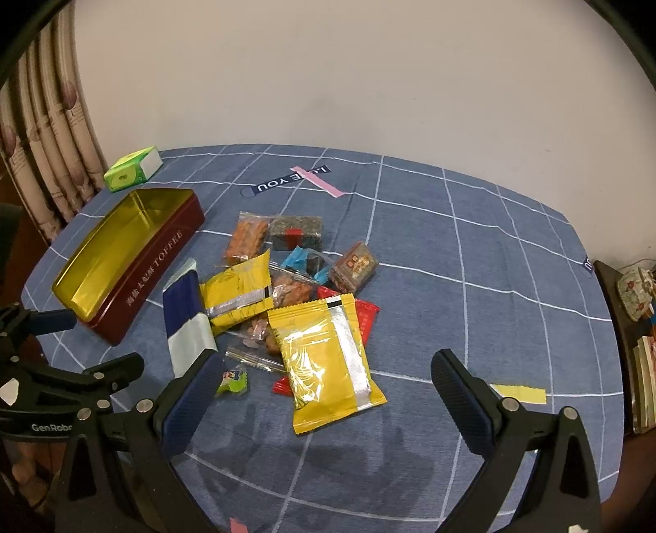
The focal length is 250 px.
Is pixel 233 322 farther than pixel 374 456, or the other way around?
pixel 233 322

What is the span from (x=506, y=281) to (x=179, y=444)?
1.158 ft

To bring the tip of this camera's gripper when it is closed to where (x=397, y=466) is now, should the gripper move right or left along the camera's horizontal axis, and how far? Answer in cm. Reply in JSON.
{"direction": "right", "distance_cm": 5.5}

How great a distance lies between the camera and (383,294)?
0.26 meters

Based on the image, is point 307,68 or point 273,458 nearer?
point 273,458

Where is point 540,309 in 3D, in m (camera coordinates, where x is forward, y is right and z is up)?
(0.239, 0.278, -0.040)

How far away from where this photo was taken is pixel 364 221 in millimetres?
332

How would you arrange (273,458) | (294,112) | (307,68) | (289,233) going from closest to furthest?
(273,458) < (289,233) < (307,68) < (294,112)

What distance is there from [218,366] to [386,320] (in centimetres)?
17.7

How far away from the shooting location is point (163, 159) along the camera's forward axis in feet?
1.72

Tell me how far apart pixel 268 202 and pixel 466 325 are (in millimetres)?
315

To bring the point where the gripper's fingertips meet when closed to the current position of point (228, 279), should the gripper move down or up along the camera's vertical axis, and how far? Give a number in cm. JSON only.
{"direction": "up", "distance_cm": 3.6}

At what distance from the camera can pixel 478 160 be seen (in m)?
0.40

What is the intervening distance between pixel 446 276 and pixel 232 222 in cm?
29.2

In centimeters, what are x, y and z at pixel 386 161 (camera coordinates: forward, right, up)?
(44.6, 11.6, 22.7)

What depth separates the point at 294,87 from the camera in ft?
1.32

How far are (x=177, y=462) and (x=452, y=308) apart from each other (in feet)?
1.01

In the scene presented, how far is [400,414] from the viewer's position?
18.2cm

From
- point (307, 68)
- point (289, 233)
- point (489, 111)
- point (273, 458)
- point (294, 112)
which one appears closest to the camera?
point (273, 458)

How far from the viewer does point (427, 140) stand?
0.41 metres

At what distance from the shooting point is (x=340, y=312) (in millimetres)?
206

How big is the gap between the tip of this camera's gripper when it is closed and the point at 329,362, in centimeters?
5.8

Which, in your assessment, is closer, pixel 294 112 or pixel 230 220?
pixel 230 220

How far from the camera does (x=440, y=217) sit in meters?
0.34

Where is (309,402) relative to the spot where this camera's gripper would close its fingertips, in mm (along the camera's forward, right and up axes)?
(37, -13, -52)

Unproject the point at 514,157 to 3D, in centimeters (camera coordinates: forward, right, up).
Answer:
(36.3, 38.0, 24.6)

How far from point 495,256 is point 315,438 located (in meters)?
0.31
